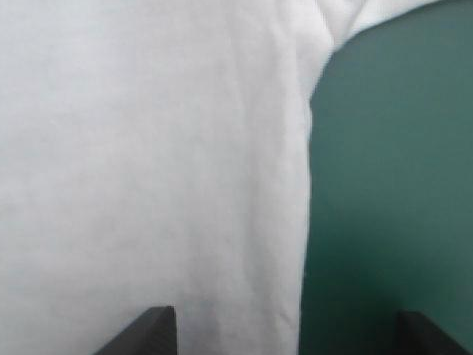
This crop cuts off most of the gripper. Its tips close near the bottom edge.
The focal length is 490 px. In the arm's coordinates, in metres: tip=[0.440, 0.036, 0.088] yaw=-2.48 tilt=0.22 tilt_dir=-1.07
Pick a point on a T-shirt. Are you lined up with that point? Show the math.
T-shirt: pixel (134, 129)
Spot straight below the gripper: (283, 335)
Offset right in the image ≈ -0.038 m
Offset up in the image ≈ 0.052 m
Image right, in the arm's axes = (cos(yaw), sin(yaw)) = (cos(-2.48), sin(-2.48)) = (-0.789, -0.614)
Image up, in the arm's axes = (-sin(yaw), cos(yaw)) = (0.614, -0.789)
Move = offset right × image right + offset up × image up = -0.038 × (-0.789, -0.614) + 0.052 × (0.614, -0.789) = (0.062, -0.018) m
Goal = tip + move = (0.440, 0.036) + (0.062, -0.018) = (0.502, 0.018) m
Length of the move = √(0.062² + (-0.018)²) = 0.065 m
Lined up (within 0.02 m)? 0.065 ≥ 0.02, so no
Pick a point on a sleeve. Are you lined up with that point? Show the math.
Sleeve: pixel (350, 16)
Spot straight below the gripper: (283, 335)
Offset right in the image ≈ 0.014 m
Offset up in the image ≈ 0.080 m
Image right, in the arm's axes = (cos(yaw), sin(yaw)) = (cos(-2.48), sin(-2.48)) = (-0.789, -0.614)
Image up, in the arm's axes = (-sin(yaw), cos(yaw)) = (0.614, -0.789)
Move = offset right × image right + offset up × image up = 0.014 × (-0.789, -0.614) + 0.080 × (0.614, -0.789) = (0.038, -0.072) m
Goal = tip + move = (0.440, 0.036) + (0.038, -0.072) = (0.478, -0.036) m
Length of the move = √(0.038² + (-0.072)²) = 0.081 m
Lined up (within 0.02 m)? 0.081 ≥ 0.02, so no
